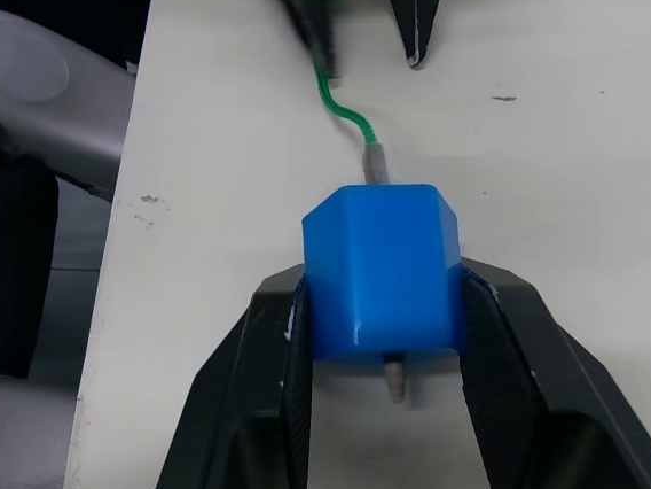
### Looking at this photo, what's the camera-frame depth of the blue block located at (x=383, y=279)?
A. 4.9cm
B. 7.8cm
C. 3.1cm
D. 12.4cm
B.

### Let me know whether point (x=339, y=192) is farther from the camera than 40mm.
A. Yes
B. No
A.

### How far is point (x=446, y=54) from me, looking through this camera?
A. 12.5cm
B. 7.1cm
A.

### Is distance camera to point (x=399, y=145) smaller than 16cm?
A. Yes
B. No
A.

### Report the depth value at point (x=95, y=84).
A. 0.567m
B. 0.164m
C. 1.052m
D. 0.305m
D.

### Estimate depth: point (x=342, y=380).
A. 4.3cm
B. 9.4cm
B.

